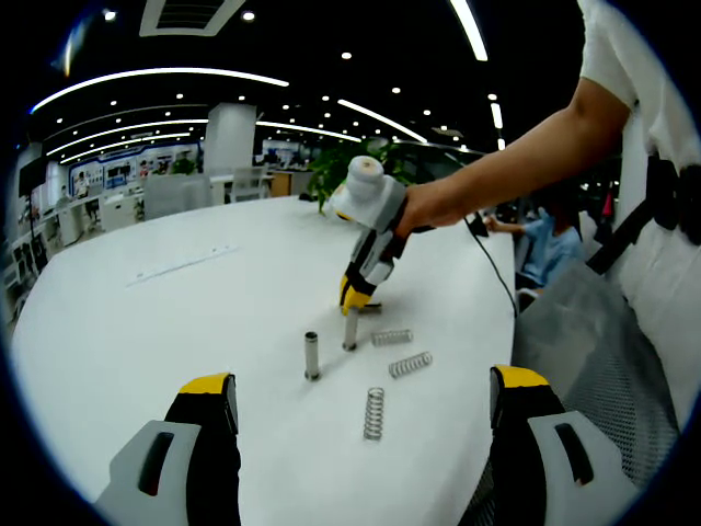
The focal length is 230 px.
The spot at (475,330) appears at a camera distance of 32.1 centimetres.
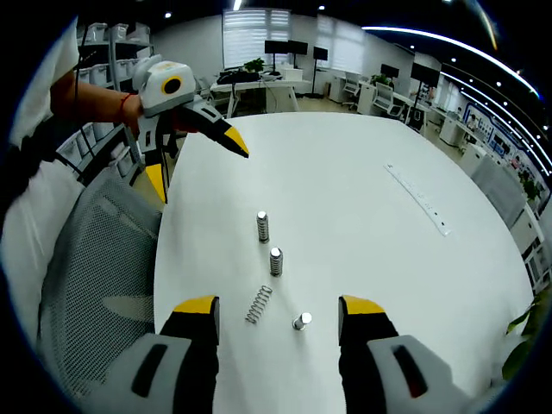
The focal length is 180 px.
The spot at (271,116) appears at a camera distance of 69.7 centimetres.
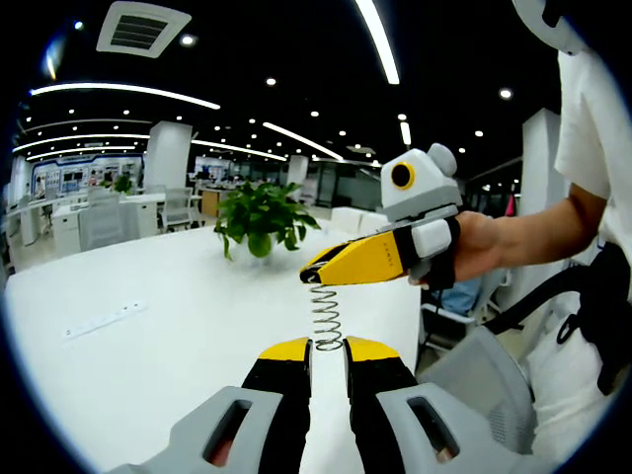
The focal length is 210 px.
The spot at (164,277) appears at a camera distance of 50.4 centimetres.
